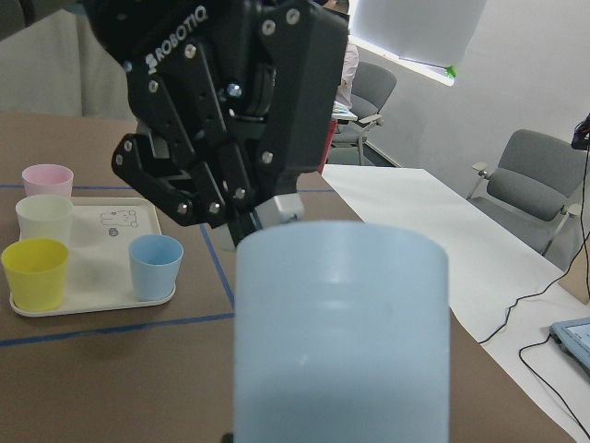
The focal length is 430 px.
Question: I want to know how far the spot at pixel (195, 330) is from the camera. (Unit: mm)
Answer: Maybe 621 millimetres.

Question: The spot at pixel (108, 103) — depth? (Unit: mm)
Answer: Roughly 1750 millimetres from the viewpoint.

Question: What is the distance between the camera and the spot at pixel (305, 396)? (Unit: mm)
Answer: It's roughly 119 millimetres from the lens.

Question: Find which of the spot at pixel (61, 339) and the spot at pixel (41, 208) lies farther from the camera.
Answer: The spot at pixel (41, 208).

